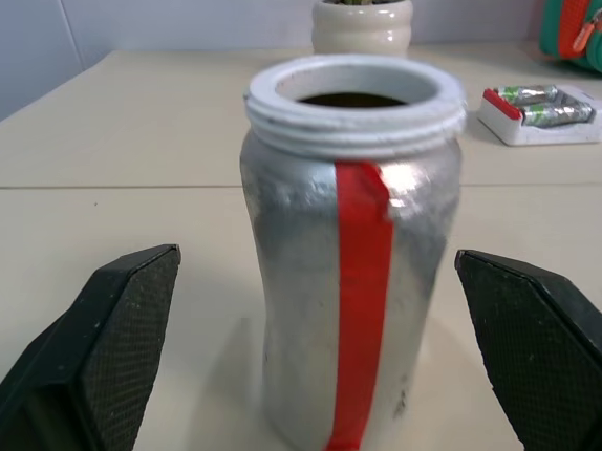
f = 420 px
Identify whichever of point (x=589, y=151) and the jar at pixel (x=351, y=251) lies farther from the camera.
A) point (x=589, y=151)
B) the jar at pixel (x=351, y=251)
A
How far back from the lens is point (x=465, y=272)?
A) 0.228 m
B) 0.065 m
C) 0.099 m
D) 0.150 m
C
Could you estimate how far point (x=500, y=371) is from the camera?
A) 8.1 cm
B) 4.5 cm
A
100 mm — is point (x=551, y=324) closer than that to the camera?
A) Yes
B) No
A
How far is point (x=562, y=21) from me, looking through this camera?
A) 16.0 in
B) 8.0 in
A
